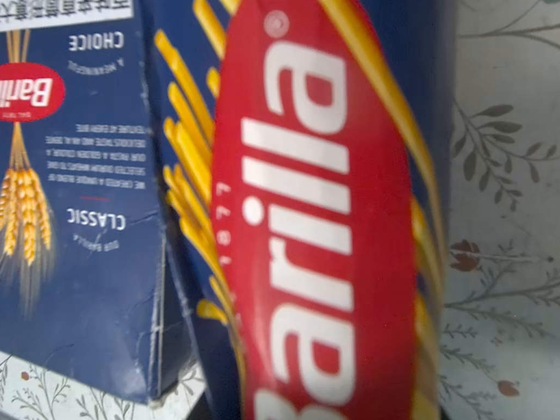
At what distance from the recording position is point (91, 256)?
139 millimetres

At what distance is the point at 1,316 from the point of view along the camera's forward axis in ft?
0.543

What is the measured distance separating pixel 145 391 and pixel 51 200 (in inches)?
2.84

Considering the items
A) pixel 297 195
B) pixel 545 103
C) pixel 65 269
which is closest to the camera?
pixel 297 195

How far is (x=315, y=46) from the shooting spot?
0.049 meters

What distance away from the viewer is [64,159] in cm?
13.8

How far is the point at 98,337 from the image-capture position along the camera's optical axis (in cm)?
14.0

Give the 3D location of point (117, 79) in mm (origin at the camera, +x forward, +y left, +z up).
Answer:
(123, 52, 41)

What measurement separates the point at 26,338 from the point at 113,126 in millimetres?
90

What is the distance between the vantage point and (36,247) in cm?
15.3

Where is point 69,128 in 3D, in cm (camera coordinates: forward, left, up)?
(13.5, 7.3, 2.8)

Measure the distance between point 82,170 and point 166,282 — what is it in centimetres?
4.8

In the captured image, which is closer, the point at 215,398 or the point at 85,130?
the point at 215,398

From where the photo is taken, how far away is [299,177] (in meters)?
0.052

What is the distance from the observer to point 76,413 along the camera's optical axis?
264 mm

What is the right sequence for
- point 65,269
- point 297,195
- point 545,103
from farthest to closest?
point 65,269 > point 545,103 > point 297,195

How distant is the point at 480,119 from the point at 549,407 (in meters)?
0.106

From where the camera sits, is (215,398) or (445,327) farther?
(445,327)

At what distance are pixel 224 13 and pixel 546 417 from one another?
17.0 cm

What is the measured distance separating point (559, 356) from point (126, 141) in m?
0.171

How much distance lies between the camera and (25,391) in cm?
28.8

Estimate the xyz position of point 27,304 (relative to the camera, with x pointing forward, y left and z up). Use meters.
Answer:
(0.158, 0.096, -0.033)
